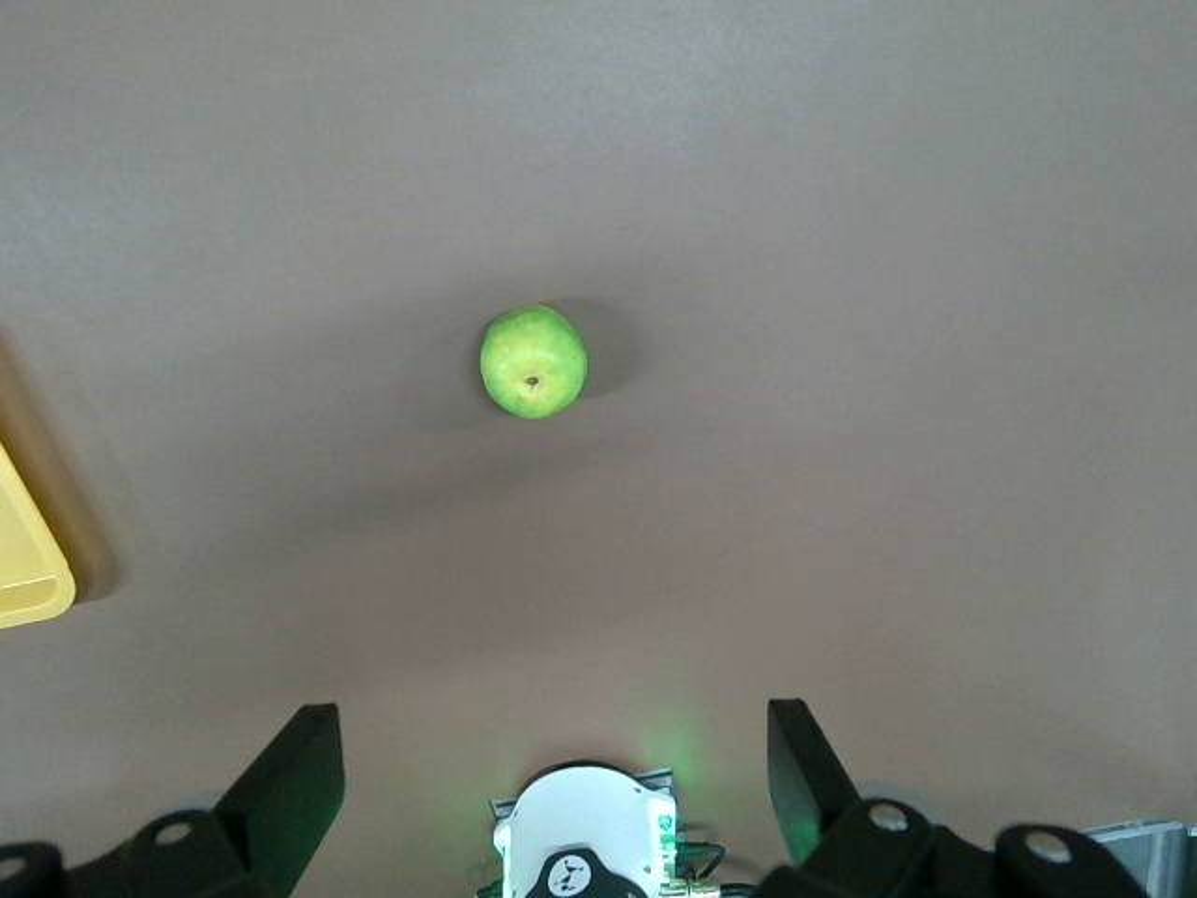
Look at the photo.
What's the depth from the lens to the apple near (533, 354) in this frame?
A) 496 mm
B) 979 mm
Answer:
A)
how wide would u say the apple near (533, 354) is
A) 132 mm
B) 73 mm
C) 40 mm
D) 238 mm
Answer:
B)
